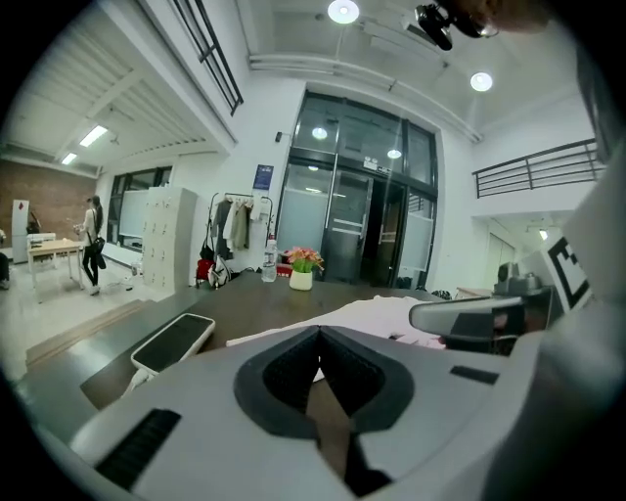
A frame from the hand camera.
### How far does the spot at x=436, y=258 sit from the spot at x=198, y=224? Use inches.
194.2 in

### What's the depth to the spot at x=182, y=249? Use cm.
207.6 cm

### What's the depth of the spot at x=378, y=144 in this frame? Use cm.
277.0 cm

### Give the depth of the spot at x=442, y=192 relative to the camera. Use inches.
105.2 in

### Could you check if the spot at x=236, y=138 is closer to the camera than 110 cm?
no

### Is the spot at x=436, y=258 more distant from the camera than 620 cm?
no

